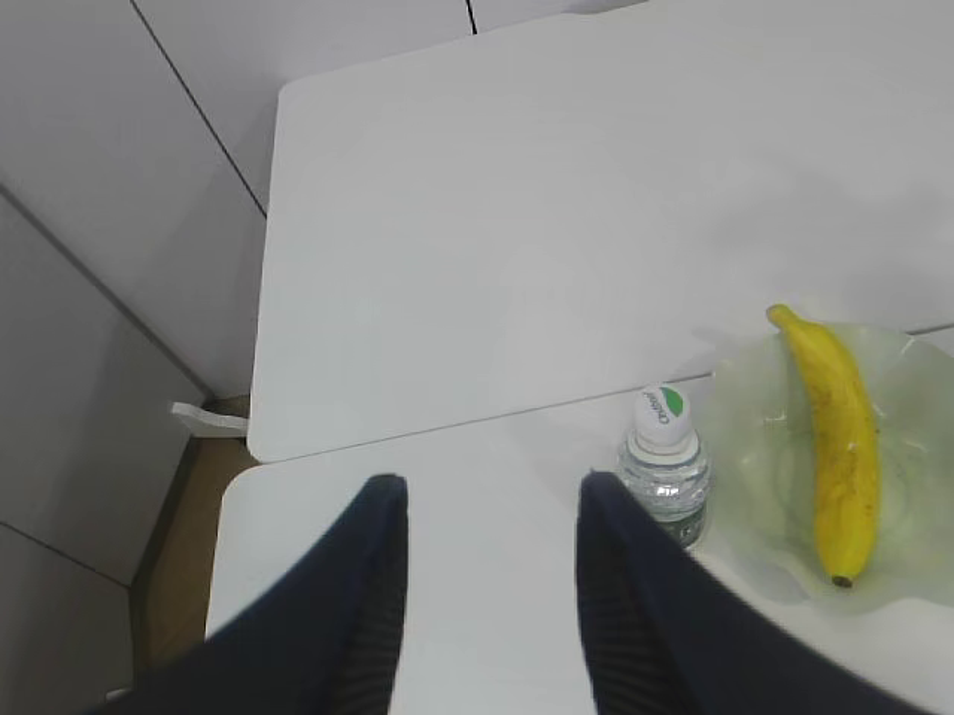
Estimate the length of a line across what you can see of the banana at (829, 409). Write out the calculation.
Physical size ~ 17.7 cm
Edge pixels: (811, 322), (863, 568)
Apparent size = sqrt((863 - 811)**2 + (568 - 322)**2) = 251 px
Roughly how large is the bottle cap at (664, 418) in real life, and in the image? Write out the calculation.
Physical size ~ 4.1 cm
Edge pixels: (664, 385), (664, 453)
Apparent size = 453 - 385 = 68 px
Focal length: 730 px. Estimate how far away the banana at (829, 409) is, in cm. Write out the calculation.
Distance = focal length * physical size / apparent size = 730 * 17.7 / 251 = 51.5 cm
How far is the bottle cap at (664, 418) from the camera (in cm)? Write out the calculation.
Distance = focal length * physical size / apparent size = 730 * 4.1 / 68 = 44.0 cm
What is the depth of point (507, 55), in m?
0.973
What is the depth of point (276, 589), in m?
0.084
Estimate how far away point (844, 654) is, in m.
0.480
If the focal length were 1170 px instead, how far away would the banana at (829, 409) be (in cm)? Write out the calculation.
Distance = focal length * physical size / apparent size = 1170 * 17.7 / 251 = 82.5 cm
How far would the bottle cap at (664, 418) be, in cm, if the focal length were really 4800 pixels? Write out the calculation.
Distance = focal length * physical size / apparent size = 4800 * 4.1 / 68 = 289.4 cm
